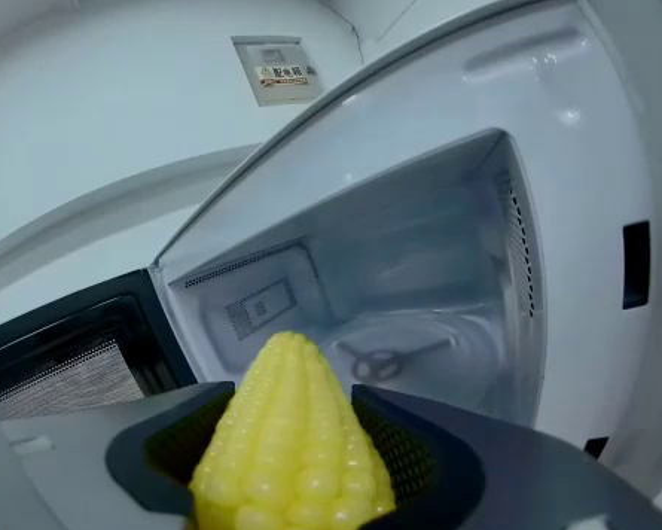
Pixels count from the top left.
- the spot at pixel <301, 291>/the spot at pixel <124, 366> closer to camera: The spot at pixel <124, 366>
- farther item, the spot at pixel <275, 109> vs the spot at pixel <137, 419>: The spot at pixel <275, 109>
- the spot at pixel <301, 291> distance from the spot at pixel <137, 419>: 366 millimetres
